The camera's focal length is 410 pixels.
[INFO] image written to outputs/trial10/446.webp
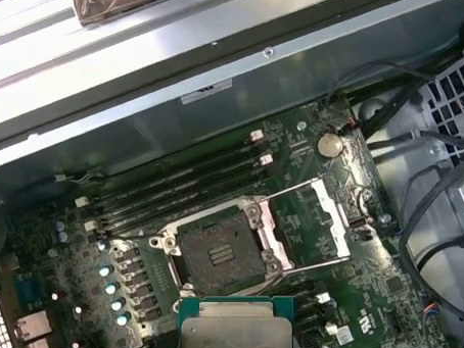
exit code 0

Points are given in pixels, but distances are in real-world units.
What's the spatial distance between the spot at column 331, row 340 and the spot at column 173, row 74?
9.6 inches
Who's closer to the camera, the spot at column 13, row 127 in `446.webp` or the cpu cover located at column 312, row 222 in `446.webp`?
the spot at column 13, row 127 in `446.webp`
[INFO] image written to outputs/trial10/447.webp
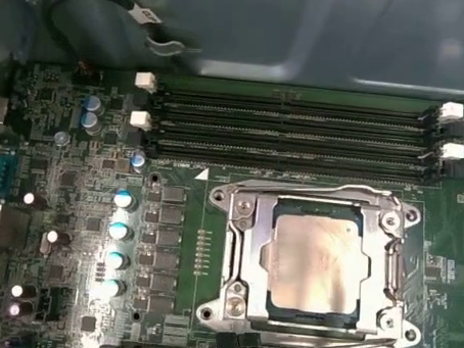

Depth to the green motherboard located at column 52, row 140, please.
7.9 inches
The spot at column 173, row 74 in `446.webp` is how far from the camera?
7.4 inches
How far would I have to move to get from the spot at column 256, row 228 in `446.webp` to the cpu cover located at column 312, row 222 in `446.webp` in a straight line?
1.8 inches
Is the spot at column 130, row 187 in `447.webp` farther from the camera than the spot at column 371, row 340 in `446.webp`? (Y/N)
N
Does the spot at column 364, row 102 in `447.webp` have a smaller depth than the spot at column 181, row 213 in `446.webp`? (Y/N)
Y
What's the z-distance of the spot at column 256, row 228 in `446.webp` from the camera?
12.7 inches
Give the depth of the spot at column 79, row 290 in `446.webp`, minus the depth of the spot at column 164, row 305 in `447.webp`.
5.5 inches
